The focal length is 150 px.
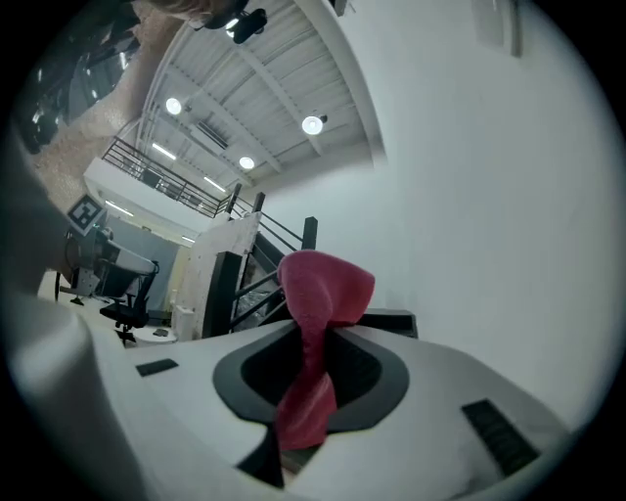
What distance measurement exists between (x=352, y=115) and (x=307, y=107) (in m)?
1.322

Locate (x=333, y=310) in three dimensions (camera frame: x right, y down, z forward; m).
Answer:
(0.014, 0.048, 0.102)

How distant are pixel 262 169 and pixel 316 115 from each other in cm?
294.0

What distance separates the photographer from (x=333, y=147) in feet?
14.771

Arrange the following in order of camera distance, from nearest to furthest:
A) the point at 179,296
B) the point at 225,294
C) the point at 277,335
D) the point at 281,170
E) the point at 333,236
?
1. the point at 277,335
2. the point at 225,294
3. the point at 179,296
4. the point at 333,236
5. the point at 281,170

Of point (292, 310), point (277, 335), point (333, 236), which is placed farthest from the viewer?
point (333, 236)

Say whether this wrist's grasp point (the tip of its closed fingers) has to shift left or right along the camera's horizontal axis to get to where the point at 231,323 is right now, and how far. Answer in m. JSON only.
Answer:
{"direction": "left", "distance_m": 0.646}

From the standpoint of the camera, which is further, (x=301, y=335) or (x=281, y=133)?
(x=281, y=133)

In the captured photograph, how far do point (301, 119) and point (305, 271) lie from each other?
16.892 feet

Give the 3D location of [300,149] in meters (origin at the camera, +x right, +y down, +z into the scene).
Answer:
(-0.453, -3.357, 4.651)

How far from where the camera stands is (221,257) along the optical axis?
3.374 ft

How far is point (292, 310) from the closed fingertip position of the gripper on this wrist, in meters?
0.012

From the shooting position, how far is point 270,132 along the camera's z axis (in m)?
4.057

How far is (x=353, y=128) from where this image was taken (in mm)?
3800

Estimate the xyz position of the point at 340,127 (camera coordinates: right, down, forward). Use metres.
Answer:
(0.836, -3.622, 3.831)

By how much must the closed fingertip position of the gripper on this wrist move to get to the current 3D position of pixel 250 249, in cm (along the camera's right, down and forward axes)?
(-58.9, -1.6, 123.6)

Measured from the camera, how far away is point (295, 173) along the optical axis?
4811mm

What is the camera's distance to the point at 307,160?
484.6cm

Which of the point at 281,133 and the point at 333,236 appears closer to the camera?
the point at 333,236

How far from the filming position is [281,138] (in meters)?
4.266

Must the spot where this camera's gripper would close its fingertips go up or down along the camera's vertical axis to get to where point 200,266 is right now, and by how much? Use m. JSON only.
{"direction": "down", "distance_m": 0.256}

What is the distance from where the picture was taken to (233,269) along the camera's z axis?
105.2 cm

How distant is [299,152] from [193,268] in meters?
4.842

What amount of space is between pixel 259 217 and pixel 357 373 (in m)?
1.562

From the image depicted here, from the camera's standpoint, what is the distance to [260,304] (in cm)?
131.8

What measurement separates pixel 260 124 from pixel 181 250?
14.494ft

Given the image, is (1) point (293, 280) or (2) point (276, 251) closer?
(1) point (293, 280)
